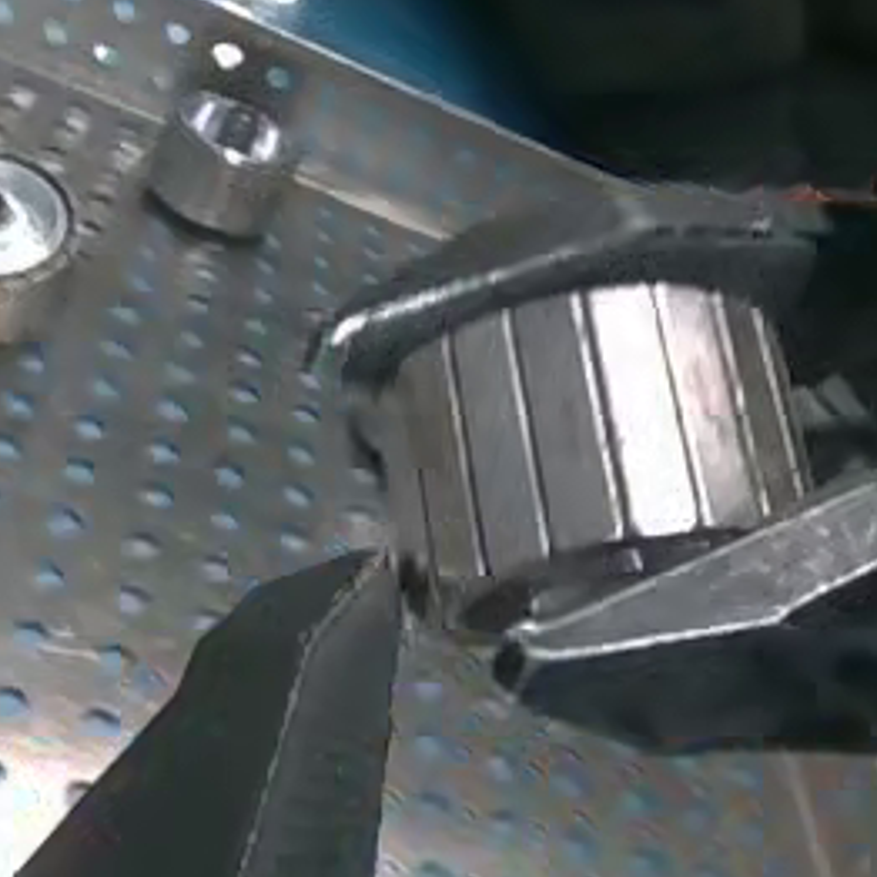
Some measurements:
What is the depth value of the metal roller @ [584, 436]?
A. 11.5 centimetres
B. 7.7 centimetres
A.
So how long's the metal roller @ [584, 436]?
A. 3.9 centimetres
B. 2.1 centimetres
A.
